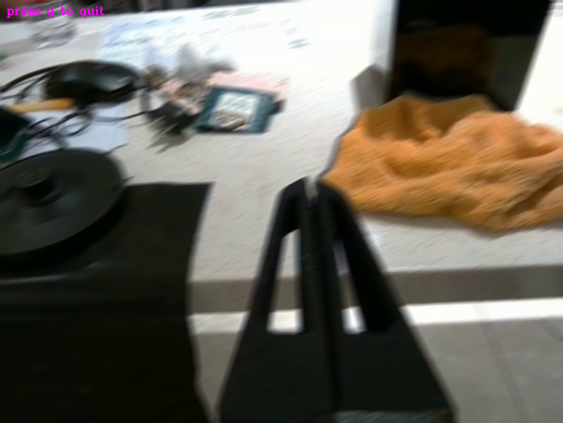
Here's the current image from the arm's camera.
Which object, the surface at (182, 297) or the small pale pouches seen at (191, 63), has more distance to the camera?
small pale pouches seen at (191, 63)
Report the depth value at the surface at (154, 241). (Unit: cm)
31
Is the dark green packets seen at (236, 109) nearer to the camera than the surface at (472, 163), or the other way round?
surface at (472, 163)
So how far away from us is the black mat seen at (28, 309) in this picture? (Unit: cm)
28
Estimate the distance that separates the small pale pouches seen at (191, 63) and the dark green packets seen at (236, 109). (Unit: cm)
12
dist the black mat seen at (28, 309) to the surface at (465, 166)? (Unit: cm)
32
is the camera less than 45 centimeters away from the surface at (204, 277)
Yes
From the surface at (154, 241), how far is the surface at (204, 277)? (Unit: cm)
5
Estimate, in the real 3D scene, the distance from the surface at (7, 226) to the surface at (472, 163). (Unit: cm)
34
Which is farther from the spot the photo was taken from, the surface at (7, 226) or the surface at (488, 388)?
surface at (488, 388)
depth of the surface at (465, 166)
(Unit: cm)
34
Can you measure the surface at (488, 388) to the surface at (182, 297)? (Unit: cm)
99
